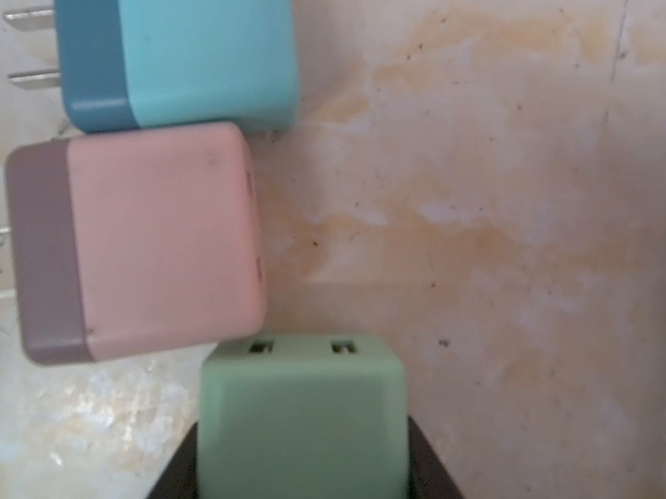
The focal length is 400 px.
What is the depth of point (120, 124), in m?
0.08
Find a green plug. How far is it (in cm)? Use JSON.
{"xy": [299, 428], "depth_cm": 7.2}
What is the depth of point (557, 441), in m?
0.10
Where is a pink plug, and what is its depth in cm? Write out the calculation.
Pixel: (143, 244)
Opposite edges: (13, 256), (259, 231)
Size in pixels = √((259 − 13)² + (256 − 231)²) = 247 px
Real size ≈ 4.7 cm
Distance from the camera = focal length × real size ÷ size in pixels = 400 × 4.7 ÷ 247 = 7.6 cm
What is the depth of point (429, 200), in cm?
9.8
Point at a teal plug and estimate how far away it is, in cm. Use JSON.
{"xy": [193, 12], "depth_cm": 7.6}
